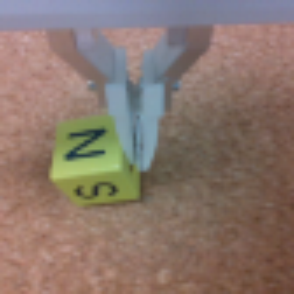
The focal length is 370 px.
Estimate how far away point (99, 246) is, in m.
0.186
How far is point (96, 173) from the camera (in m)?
0.165
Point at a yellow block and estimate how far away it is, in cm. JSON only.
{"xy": [89, 166], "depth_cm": 16.6}
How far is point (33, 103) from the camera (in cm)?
24.3
